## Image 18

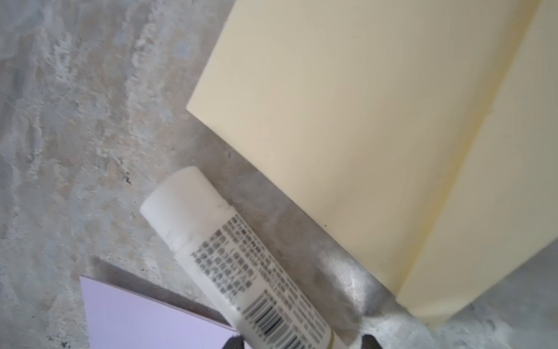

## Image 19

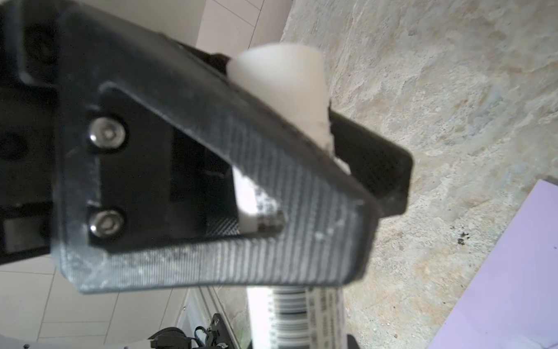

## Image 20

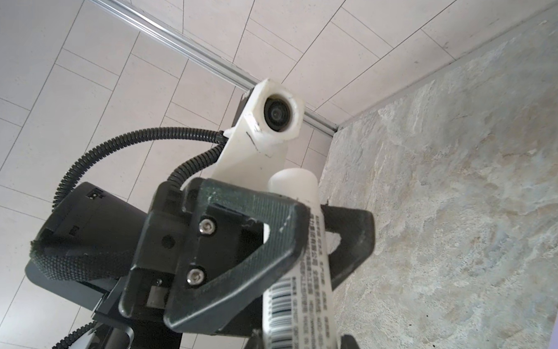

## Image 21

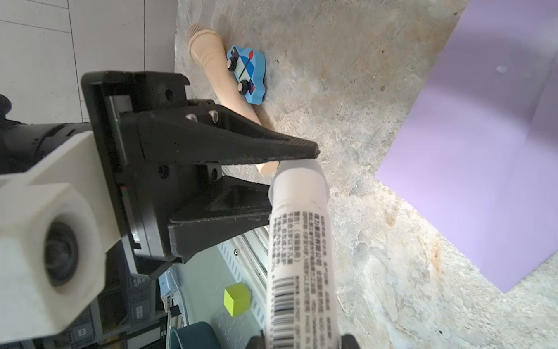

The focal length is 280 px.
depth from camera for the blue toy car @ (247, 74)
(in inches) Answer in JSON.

{"value_in": 13.4}

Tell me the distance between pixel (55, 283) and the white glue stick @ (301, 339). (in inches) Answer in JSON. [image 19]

{"value_in": 30.7}

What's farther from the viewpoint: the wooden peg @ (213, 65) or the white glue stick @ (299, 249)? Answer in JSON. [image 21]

{"value": "wooden peg"}

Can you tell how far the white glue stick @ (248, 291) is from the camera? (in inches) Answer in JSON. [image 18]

{"value_in": 3.4}

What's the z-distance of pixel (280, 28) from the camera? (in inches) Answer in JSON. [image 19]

{"value_in": 28.3}

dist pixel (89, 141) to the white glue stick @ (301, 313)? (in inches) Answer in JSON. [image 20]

{"value_in": 29.5}

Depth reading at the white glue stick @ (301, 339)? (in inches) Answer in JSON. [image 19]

{"value_in": 2.4}

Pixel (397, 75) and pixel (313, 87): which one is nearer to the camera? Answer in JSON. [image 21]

{"value": "pixel (397, 75)"}

